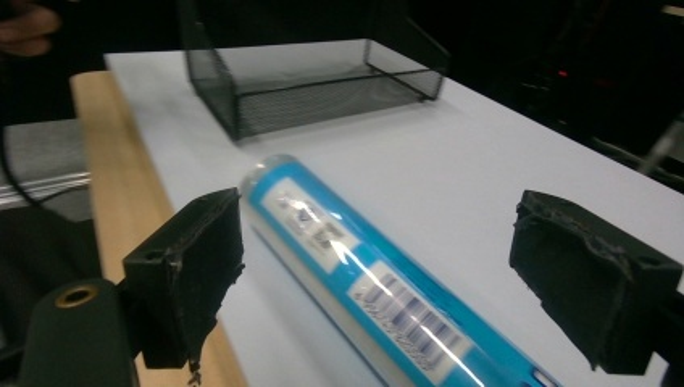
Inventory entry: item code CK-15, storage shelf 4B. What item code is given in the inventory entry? CK-15
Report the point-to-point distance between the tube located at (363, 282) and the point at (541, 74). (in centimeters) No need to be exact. Estimated: 197 cm.
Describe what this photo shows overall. A shiny blue tube with a barcode label lies on a white tabletop between two dark gripper fingers. A black wire mesh basket stands on the table behind it. The background is mostly dark, and part of a hand shows at the upper left.
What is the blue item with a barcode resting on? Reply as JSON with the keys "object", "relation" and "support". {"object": "blue item with a barcode", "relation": "on", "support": "white tabletop"}
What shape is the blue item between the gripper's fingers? A long cylinder
